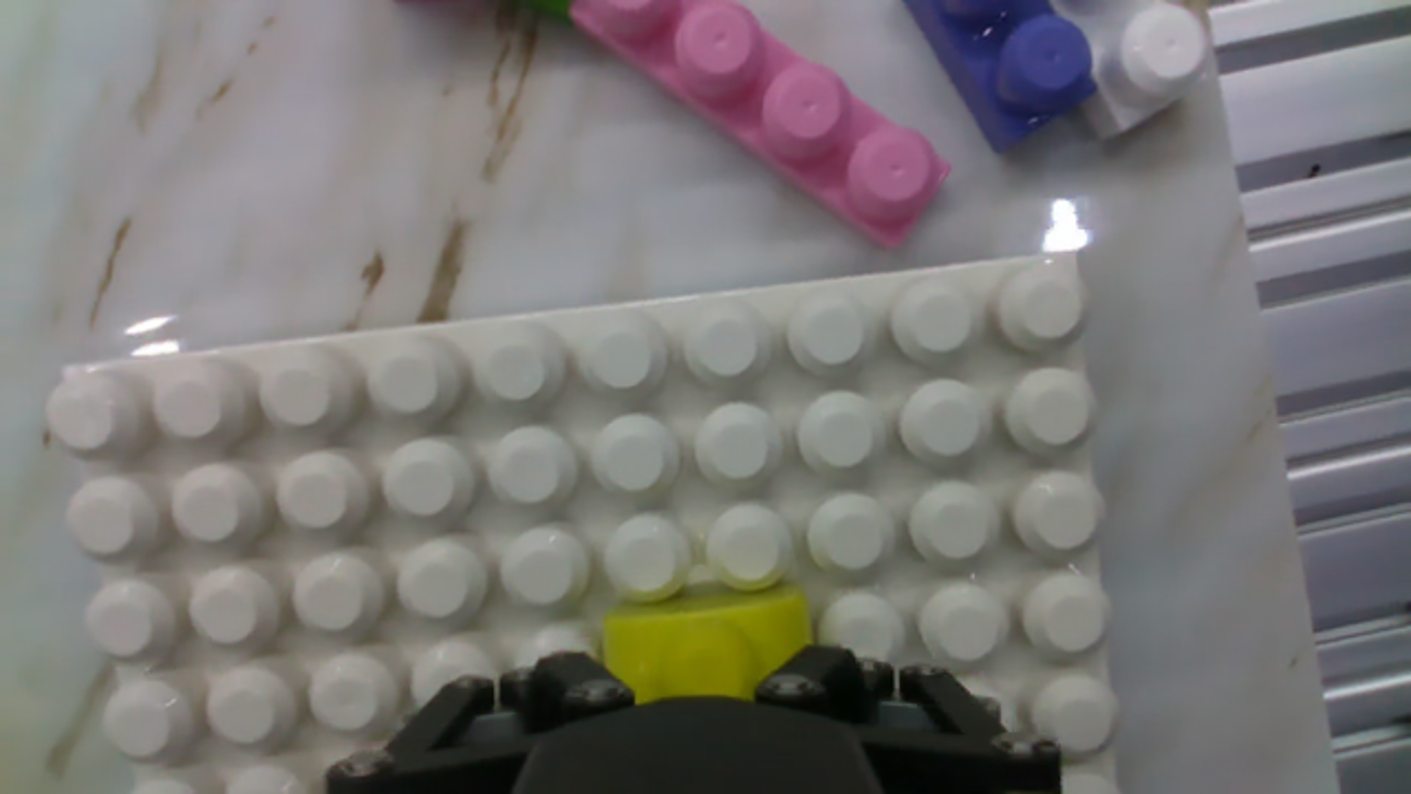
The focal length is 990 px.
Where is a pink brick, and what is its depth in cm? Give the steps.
Location: (777, 100)
Edge pixels: (729, 134), (790, 50)
Size in pixels = sqrt((790 - 729)**2 + (134 - 50)**2) = 104 px
Actual size ~ 3.1 cm
Distance from the camera = focal length * actual size / size in pixels = 990 * 3.1 / 104 = 29.5 cm
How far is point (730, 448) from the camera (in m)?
0.298
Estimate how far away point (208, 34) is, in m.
0.329
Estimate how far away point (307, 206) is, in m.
0.333
